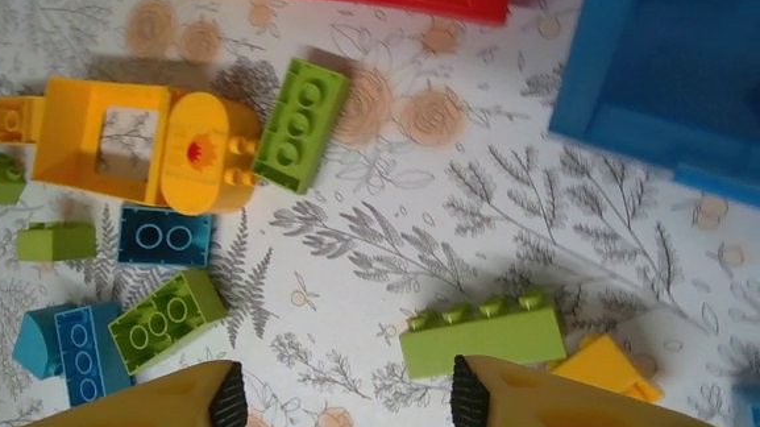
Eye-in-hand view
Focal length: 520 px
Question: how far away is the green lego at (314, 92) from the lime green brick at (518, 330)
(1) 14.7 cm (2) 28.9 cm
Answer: 1

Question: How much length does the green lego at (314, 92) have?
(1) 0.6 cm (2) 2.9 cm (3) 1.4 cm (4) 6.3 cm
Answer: 4

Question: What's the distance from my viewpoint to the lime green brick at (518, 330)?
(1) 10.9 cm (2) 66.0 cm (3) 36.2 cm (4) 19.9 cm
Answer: 4

